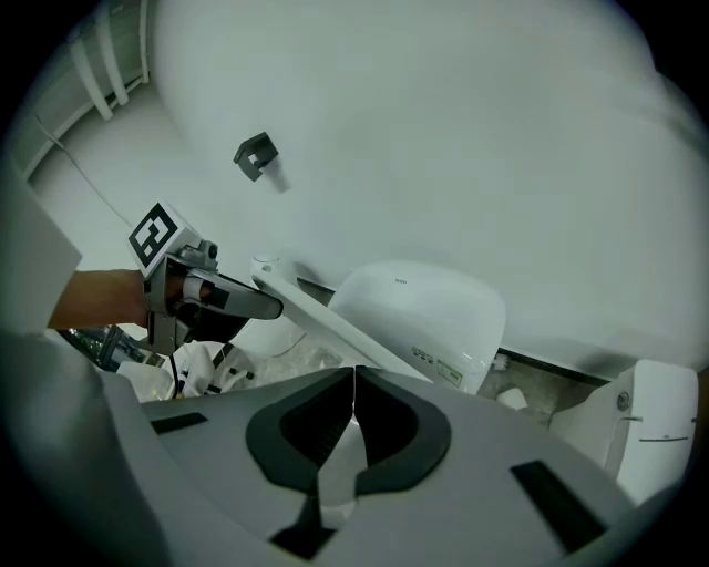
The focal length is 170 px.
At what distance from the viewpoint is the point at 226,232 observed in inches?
49.42

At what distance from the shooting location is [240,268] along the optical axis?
1434 mm

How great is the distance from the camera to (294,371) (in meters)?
1.03

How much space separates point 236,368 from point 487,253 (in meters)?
1.86

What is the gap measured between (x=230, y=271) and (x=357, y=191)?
4.926 feet

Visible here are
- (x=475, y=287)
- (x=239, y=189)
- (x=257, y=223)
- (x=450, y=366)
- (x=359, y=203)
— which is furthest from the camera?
(x=257, y=223)

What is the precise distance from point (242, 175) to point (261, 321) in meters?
0.85

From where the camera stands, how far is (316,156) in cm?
43.1

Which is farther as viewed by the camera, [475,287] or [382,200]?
[382,200]

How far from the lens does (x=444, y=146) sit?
9.64 inches

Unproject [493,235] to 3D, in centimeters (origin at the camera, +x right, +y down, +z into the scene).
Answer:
(32.1, -12.1, 31.6)

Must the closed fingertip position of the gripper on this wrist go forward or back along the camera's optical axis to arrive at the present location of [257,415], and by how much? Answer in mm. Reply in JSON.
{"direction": "back", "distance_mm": 59}

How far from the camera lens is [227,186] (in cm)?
93.9

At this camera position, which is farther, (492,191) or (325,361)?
(325,361)

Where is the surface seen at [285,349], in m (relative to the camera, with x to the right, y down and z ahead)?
(-0.516, 0.459, 1.142)

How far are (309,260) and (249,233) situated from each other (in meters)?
0.82

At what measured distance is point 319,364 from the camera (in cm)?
100.4

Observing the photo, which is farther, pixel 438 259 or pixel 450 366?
pixel 438 259

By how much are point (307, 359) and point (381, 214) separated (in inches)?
39.57

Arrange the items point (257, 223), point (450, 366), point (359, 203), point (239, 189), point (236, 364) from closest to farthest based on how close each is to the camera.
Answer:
point (450, 366), point (359, 203), point (239, 189), point (257, 223), point (236, 364)

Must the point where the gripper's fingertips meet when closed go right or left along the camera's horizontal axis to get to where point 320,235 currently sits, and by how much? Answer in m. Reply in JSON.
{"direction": "left", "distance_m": 0.159}

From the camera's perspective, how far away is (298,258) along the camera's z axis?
1187 millimetres

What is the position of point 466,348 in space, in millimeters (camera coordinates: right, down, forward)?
(161, 88, 208)

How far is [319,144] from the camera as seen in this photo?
1.272 feet

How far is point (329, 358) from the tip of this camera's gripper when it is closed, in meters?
1.00

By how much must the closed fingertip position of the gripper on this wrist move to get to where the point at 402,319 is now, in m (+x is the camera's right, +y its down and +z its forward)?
(0.083, -0.001, 0.155)

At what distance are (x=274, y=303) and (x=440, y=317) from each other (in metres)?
0.23
